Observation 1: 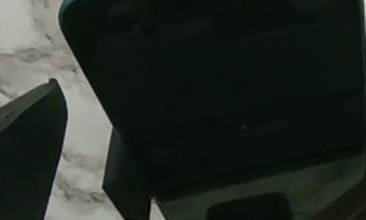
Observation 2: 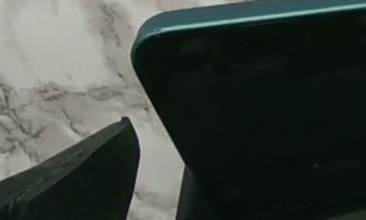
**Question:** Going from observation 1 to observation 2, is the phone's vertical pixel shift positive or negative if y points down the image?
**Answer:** positive

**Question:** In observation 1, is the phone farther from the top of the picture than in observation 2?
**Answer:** no

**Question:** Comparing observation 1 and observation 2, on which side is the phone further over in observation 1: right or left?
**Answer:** left

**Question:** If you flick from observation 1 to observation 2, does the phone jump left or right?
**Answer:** right

